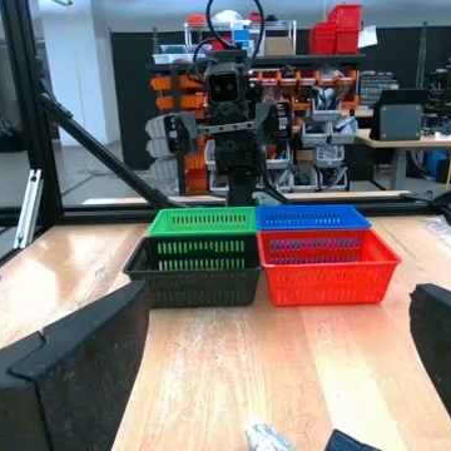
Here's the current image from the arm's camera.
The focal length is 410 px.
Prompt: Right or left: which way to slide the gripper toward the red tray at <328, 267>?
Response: right

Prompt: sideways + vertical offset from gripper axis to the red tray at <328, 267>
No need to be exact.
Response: right: 8 centimetres / down: 13 centimetres

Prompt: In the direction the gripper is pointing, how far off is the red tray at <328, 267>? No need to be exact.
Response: ~29 centimetres

